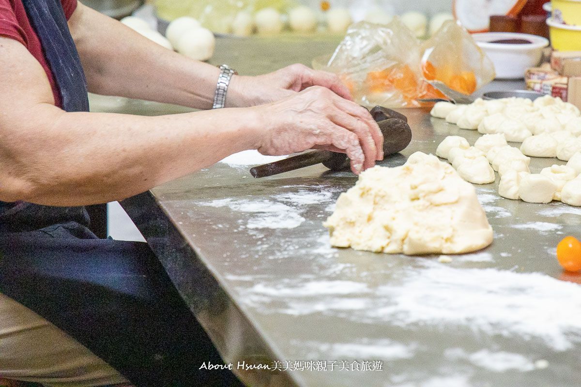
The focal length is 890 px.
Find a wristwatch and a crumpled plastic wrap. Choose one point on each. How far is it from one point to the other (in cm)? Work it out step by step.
Wristwatch: pixel (222, 86), depth ~ 122.7 cm
Crumpled plastic wrap: pixel (405, 64), depth ~ 140.6 cm
Gap across the image ~ 28.0 cm
Depth gap = 140.6 - 122.7 = 17.9 cm
Straight-line distance = sqrt(gap across the image**2 + depth gap**2) = sqrt(28.0**2 + 17.9**2) = 33.2 cm
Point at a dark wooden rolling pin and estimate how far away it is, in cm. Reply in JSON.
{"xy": [341, 160], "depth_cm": 106.1}
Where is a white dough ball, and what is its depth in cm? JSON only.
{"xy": [476, 171], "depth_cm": 102.8}
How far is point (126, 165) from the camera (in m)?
0.928
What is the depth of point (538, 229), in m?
0.914
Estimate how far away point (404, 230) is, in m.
0.859
